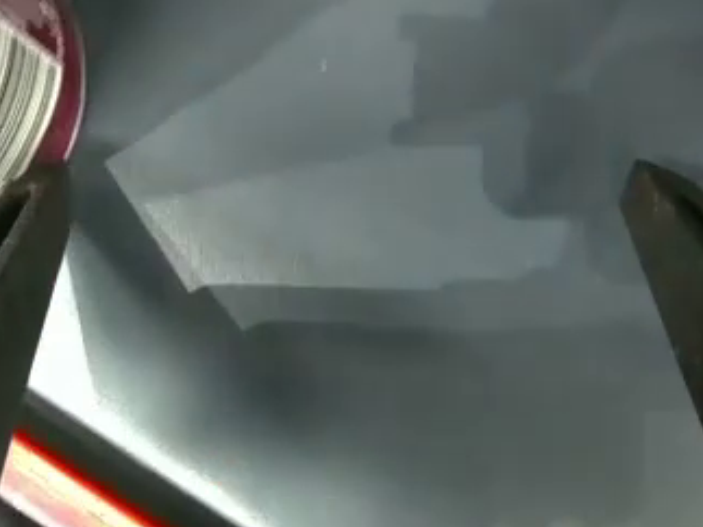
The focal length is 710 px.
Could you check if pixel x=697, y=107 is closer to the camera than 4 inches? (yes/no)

no

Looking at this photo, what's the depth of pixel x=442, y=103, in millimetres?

Maybe 136 millimetres.

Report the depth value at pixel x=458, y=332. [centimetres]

About 13.9 centimetres.

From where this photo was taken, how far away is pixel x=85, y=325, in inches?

The depth is 5.6 inches.

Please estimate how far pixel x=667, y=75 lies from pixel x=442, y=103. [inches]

It comes to 1.7 inches.

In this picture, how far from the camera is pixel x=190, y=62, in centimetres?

The camera is 13.7 centimetres from pixel x=190, y=62.

